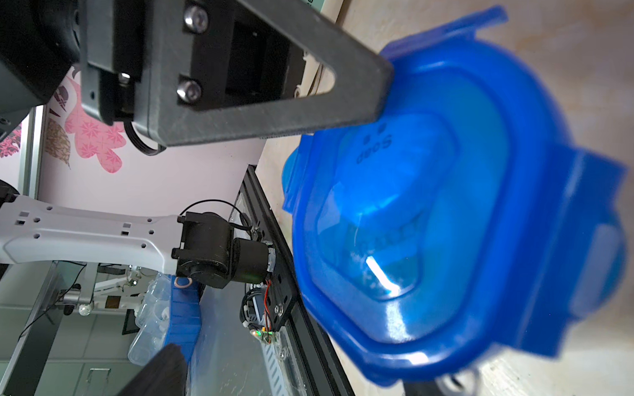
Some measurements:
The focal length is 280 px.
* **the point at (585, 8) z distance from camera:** 18.9 centimeters
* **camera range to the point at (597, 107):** 17.2 centimeters
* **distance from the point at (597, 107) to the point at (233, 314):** 57.6 centimeters
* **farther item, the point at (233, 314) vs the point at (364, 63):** The point at (233, 314)
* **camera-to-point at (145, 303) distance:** 78.5 centimeters
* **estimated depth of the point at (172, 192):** 67.3 centimeters
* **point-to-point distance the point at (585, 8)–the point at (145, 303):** 98.2 centimeters
